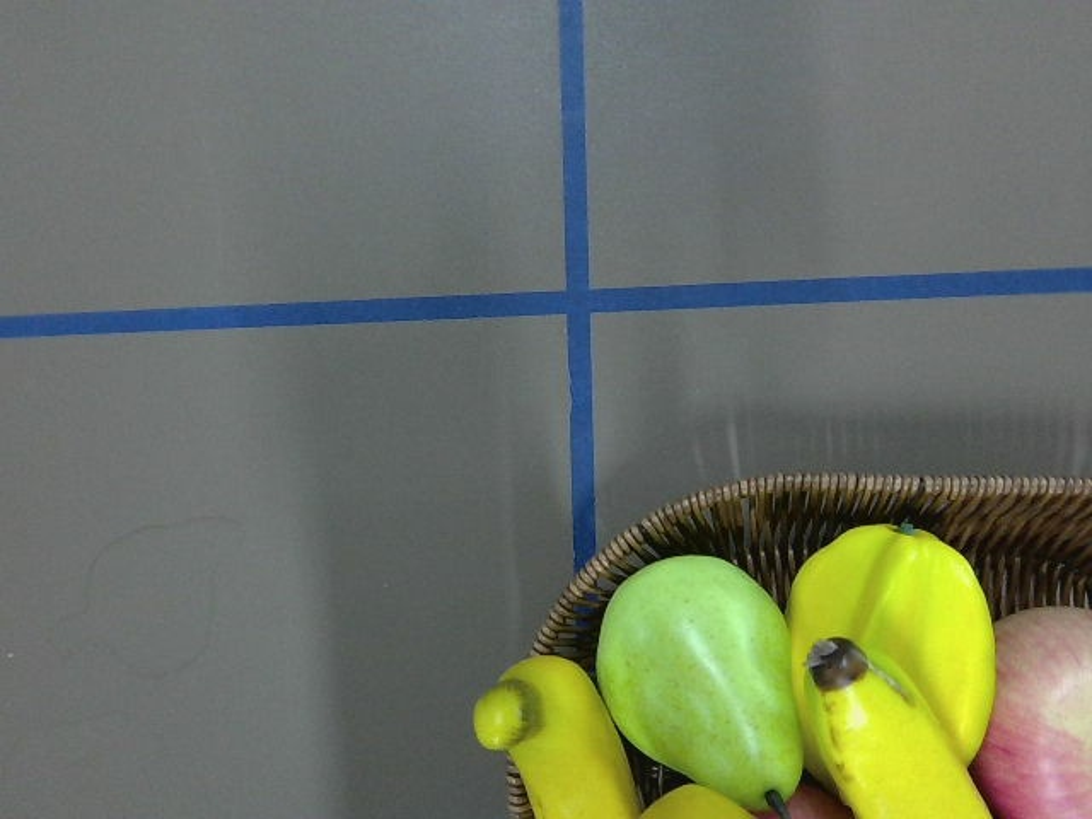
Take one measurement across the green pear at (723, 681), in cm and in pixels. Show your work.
Actual size ≈ 6.6 cm
Edge pixels: (603, 696), (789, 674)
Apparent size = √((789 - 603)² + (696 - 674)²) = 187 px
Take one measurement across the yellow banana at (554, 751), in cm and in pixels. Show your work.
Actual size ≈ 3.7 cm
Edge pixels: (519, 769), (612, 722)
Apparent size = √((612 - 519)² + (769 - 722)²) = 104 px
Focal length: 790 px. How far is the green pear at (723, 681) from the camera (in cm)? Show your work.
Depth = focal length × actual size / apparent size = 790 × 6.6 / 187 = 27.9 cm
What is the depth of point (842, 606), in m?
0.280
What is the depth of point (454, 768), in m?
0.352
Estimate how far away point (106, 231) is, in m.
0.355
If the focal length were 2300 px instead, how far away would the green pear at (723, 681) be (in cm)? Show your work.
Depth = focal length × actual size / apparent size = 2300 × 6.6 / 187 = 81.2 cm
